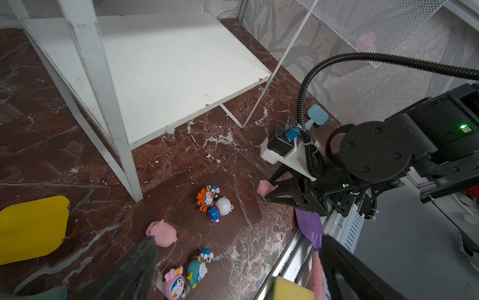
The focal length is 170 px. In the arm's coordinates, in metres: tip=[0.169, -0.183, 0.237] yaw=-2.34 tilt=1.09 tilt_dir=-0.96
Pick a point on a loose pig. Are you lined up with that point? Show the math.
Loose pig: at (161, 232)
Spot straight below the gripper: (189, 262)
Offset right in the picture ≈ -0.049 m
Offset up in the picture ≈ 0.036 m
Picture right, in the arm's axes = (cos(yaw), sin(yaw)) = (cos(-2.34), sin(-2.34)) = (-0.696, -0.718)
Picture up, in the arm's axes = (-sin(yaw), cos(yaw)) = (0.718, -0.696)
Move = offset right × picture right + offset up × picture up = -0.049 × (-0.696, -0.718) + 0.036 × (0.718, -0.696) = (0.060, 0.010) m
Target = tip + move = (0.169, -0.183) + (0.060, 0.010) = (0.229, -0.173) m
Distance to move = √(0.060² + 0.010²) = 0.061 m
Lined up (within 0.02 m)? 0.061 ≥ 0.02, so no
